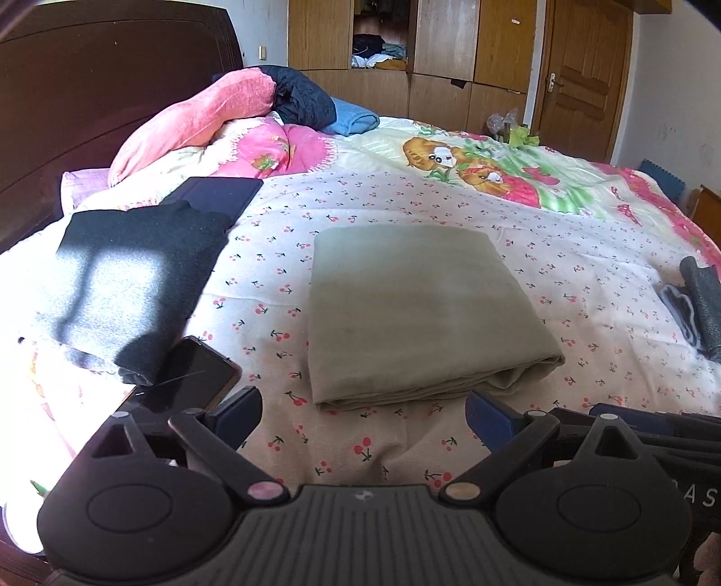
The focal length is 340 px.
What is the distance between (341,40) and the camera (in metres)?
1.728

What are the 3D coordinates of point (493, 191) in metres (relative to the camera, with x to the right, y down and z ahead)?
(0.281, -0.258, 0.656)

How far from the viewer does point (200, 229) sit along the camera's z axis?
35.8 cm

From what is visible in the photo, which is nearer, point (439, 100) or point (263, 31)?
point (263, 31)

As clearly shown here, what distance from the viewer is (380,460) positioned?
0.219 meters

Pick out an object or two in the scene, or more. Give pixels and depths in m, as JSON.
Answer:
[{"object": "white bedsheet", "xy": [563, 279], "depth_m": 0.389}, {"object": "black cloth", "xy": [135, 279], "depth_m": 0.283}]

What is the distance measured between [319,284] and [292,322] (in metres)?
0.045

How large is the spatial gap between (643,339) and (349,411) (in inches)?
14.83

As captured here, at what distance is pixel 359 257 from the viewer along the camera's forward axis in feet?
1.118

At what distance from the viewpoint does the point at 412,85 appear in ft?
6.198

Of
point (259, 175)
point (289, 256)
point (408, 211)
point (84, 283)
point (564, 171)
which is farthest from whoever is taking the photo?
point (564, 171)

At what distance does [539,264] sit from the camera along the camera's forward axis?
404 mm

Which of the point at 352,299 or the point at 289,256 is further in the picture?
the point at 289,256

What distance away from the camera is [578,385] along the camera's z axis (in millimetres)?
268

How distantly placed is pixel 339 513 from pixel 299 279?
0.330m

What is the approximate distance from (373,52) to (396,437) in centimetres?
259.8

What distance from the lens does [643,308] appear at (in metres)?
0.360

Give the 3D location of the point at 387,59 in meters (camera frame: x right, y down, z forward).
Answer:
(0.174, -1.773, 1.882)
